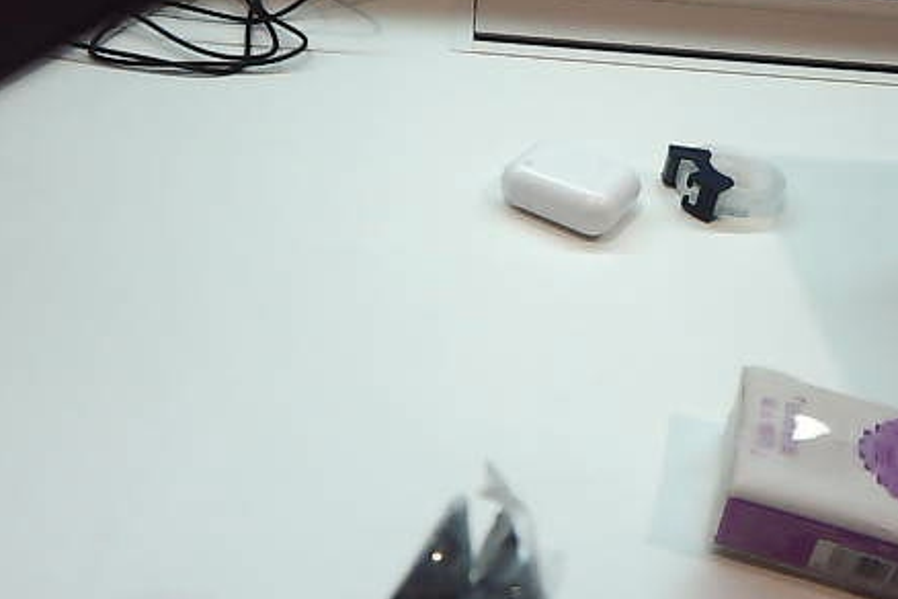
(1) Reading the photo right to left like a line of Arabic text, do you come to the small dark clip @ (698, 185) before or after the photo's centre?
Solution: before
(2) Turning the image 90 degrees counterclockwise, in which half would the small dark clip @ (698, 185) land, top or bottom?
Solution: top
